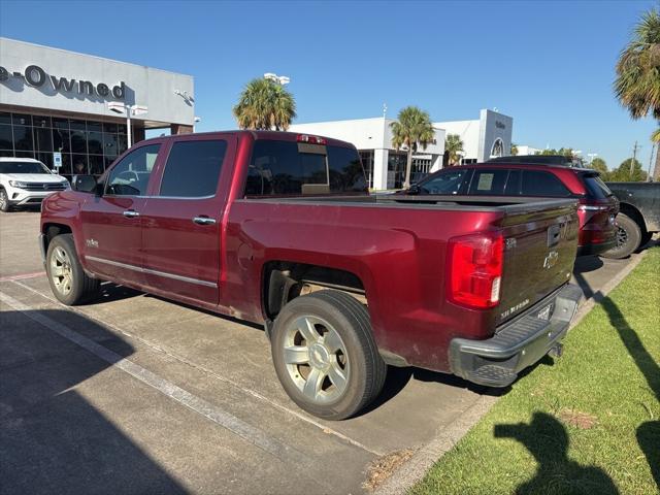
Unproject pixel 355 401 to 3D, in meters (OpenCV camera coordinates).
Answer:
(0.16, 1.00, 3.18)

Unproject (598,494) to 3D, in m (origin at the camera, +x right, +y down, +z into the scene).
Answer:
(1.40, 1.29, 2.56)

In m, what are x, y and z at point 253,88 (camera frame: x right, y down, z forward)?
(-5.34, -11.07, 34.16)

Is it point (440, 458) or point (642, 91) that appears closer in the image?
point (440, 458)

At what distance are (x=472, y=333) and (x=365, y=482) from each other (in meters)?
1.02

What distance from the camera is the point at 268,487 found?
267 centimetres

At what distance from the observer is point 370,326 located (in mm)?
3127

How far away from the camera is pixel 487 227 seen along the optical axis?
2.59 meters

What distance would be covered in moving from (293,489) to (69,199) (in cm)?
466

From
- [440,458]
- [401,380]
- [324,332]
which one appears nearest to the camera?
[440,458]

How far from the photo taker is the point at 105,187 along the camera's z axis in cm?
529

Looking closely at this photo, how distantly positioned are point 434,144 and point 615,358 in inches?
1859

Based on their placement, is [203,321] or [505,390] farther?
[203,321]

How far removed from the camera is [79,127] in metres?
28.5

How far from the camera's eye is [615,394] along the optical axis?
12.1ft

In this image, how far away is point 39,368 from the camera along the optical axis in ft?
13.5

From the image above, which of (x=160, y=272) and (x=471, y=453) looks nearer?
(x=471, y=453)

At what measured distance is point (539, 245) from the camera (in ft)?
10.3

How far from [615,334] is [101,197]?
5525 mm

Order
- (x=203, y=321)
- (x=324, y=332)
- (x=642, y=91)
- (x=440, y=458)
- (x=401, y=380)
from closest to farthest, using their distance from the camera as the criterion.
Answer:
1. (x=440, y=458)
2. (x=324, y=332)
3. (x=401, y=380)
4. (x=203, y=321)
5. (x=642, y=91)

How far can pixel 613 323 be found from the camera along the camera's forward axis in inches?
209

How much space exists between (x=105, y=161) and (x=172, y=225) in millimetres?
29155

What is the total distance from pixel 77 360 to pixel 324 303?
251 centimetres
